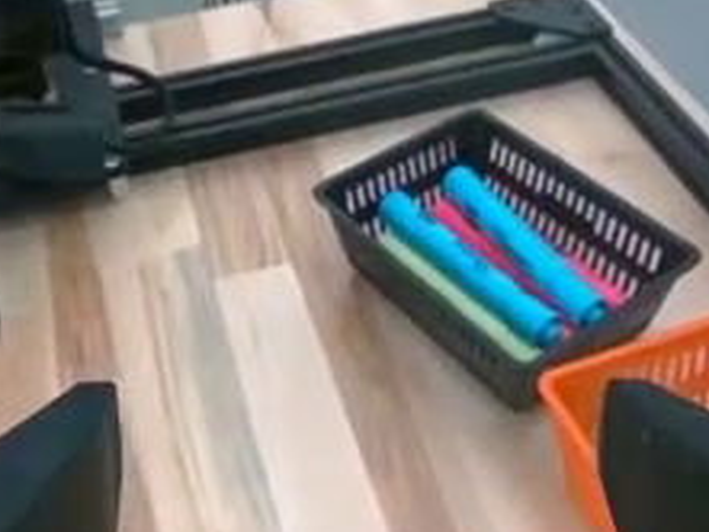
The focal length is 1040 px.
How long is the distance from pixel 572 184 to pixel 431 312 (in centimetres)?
10.0

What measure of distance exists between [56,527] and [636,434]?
0.174 feet

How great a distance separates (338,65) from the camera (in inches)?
26.73

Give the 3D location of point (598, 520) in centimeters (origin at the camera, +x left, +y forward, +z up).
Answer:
(-9.8, 43.6, -10.3)

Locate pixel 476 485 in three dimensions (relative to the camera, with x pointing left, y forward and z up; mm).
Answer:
(-52, 461, -95)

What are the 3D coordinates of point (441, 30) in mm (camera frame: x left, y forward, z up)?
(-56, 695, 157)

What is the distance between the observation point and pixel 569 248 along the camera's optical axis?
537 mm

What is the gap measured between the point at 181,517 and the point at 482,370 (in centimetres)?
15.3

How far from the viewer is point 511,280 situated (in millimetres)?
509

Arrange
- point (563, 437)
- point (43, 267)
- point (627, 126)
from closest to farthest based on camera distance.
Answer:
point (563, 437), point (43, 267), point (627, 126)

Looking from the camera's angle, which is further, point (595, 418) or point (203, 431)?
point (203, 431)

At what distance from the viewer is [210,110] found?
25.74 inches

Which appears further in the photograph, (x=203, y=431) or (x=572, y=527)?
(x=203, y=431)

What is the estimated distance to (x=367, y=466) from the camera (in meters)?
0.469

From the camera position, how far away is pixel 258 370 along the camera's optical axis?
0.512 meters

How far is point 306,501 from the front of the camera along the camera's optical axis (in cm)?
45.8

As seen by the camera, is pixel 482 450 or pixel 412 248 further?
pixel 412 248

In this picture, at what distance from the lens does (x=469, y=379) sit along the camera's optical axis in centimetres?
50.4

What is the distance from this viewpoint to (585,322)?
48.6 cm

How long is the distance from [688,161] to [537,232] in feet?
0.354

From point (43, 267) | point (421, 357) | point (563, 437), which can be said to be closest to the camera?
point (563, 437)

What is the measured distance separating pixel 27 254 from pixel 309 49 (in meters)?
0.236

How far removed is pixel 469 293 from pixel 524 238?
42 millimetres
